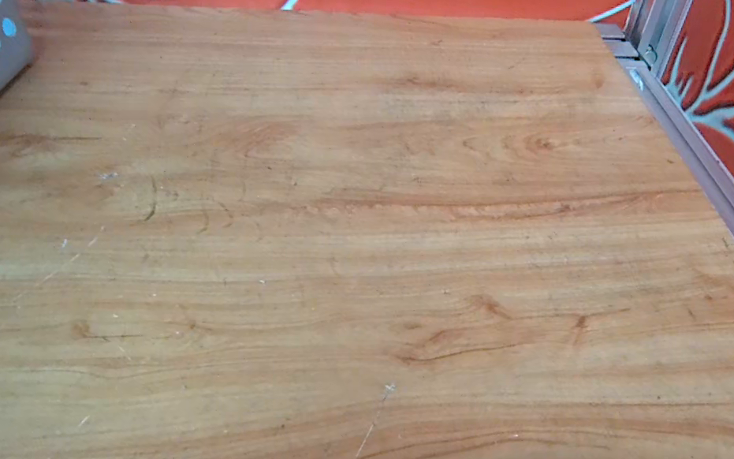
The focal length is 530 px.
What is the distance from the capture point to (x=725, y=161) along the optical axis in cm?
35.4

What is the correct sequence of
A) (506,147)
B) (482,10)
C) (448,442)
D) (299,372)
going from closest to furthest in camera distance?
(448,442)
(299,372)
(506,147)
(482,10)

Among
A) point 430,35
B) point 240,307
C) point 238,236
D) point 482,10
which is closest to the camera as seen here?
point 240,307

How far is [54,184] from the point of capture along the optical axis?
28.2 cm

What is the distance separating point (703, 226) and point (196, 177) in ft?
0.870

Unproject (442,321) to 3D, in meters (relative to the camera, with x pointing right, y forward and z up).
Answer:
(0.033, 0.221, -0.037)

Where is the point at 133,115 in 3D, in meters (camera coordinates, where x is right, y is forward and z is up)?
(-0.121, 0.324, 0.054)

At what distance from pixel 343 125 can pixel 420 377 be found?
165 millimetres

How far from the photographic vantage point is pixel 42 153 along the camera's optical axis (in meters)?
0.298

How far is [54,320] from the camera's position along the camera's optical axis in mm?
225

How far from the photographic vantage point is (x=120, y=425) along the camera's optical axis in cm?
19.2

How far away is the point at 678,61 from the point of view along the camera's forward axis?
1.367 feet

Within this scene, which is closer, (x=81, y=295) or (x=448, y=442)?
(x=448, y=442)

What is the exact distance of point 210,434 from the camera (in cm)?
18.8

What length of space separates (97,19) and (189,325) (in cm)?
25.8

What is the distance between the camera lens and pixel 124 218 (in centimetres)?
26.6

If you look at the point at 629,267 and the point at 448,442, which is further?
the point at 629,267

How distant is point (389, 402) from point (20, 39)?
0.945ft

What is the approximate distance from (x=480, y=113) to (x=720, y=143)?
0.619ft

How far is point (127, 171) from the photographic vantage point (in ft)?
0.951

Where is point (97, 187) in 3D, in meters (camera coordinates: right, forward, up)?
(-0.123, 0.281, 0.015)

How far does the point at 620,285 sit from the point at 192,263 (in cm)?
19.4
